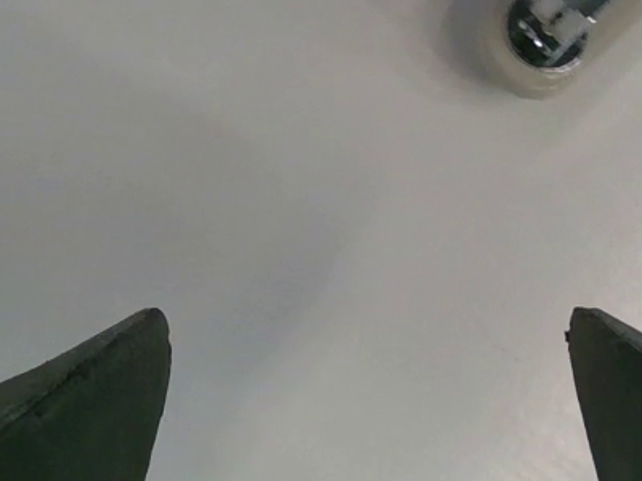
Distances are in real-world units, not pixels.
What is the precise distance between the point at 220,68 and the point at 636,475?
170 millimetres

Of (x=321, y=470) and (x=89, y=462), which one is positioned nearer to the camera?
(x=89, y=462)

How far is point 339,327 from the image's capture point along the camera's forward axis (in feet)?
0.73

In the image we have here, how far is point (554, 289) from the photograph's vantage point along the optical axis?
22.9cm

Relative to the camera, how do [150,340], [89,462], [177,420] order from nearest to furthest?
[89,462] < [150,340] < [177,420]

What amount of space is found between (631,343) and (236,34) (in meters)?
0.16

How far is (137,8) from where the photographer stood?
0.732 ft

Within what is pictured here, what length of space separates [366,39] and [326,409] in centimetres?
12.1

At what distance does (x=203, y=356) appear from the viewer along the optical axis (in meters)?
0.22

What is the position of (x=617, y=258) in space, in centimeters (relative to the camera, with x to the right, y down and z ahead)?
(10.3, 0.6, 23.2)

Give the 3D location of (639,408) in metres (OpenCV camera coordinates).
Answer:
(0.051, 0.027, 0.106)

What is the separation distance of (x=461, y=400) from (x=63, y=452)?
0.15 m

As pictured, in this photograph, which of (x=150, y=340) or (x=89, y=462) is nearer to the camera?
(x=89, y=462)

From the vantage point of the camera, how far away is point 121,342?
0.406 feet

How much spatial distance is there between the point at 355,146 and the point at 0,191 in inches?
4.30

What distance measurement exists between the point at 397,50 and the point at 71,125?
0.11m

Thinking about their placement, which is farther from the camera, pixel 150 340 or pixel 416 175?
pixel 416 175

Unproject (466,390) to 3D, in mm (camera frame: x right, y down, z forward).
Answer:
(48, 49, 225)

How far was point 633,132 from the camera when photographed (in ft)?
0.77

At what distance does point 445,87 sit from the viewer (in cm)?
23.0

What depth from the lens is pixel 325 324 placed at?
222 mm

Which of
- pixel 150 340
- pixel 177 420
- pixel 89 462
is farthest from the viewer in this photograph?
pixel 177 420

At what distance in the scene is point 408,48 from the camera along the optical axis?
0.754 ft
